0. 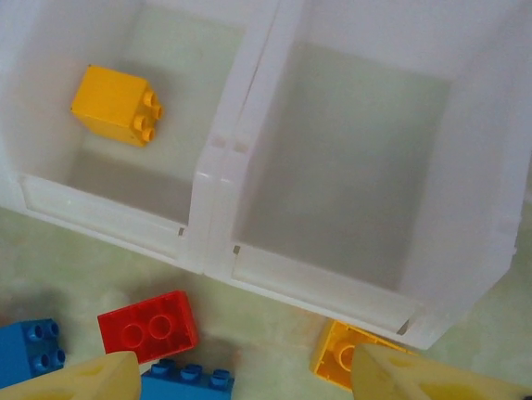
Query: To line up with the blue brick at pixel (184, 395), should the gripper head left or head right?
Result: left
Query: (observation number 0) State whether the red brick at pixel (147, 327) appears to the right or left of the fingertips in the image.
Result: left
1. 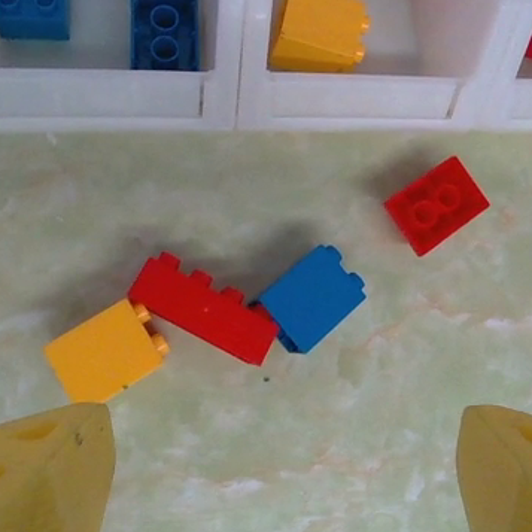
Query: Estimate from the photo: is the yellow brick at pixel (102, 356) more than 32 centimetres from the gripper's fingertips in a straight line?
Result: no
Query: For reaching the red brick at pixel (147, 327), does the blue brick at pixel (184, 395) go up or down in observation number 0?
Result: up
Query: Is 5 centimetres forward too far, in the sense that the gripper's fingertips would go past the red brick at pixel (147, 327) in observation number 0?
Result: no
